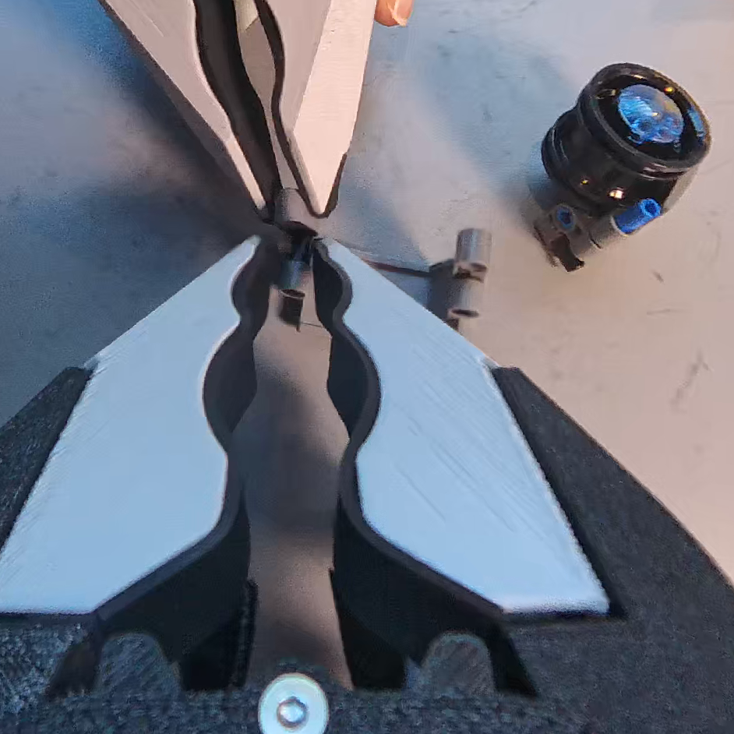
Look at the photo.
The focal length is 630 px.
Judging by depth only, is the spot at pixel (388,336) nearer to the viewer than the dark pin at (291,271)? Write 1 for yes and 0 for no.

1

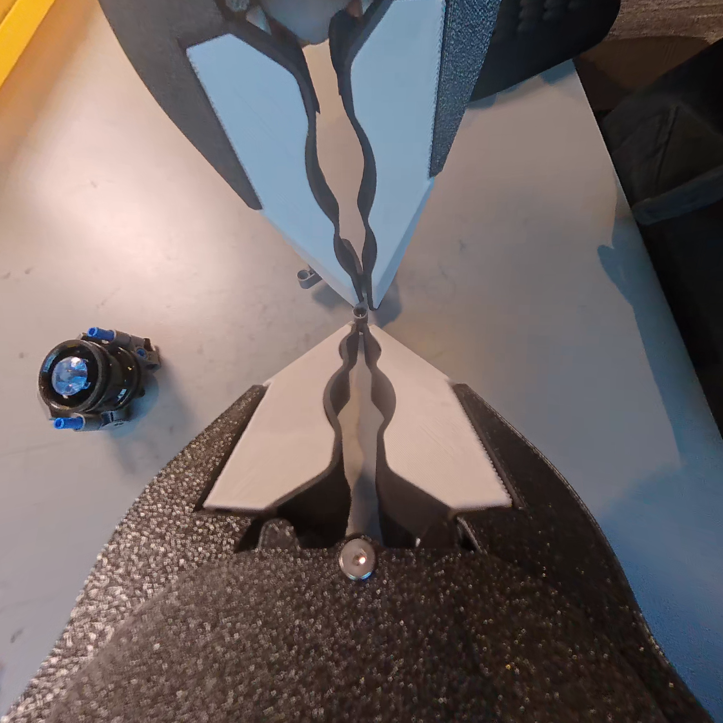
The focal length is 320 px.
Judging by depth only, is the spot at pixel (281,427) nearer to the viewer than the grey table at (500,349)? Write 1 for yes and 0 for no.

1

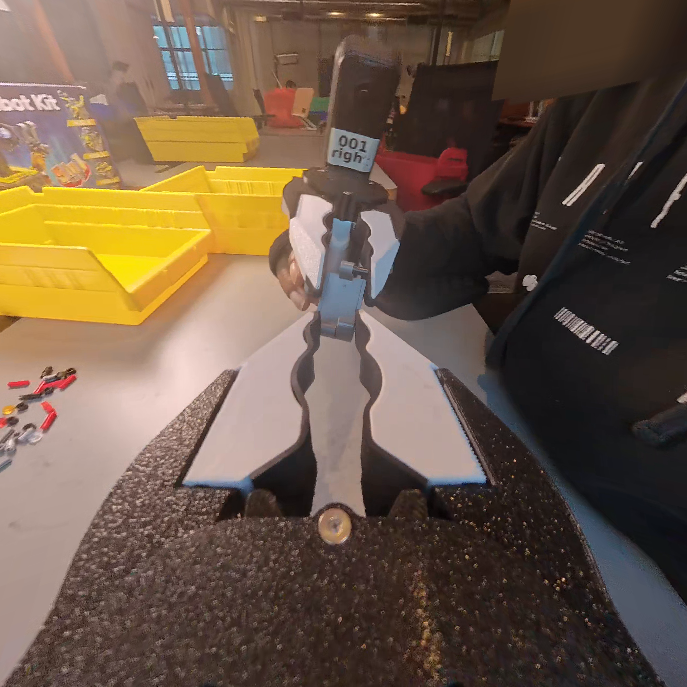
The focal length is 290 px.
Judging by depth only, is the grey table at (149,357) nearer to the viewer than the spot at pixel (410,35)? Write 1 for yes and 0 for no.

1

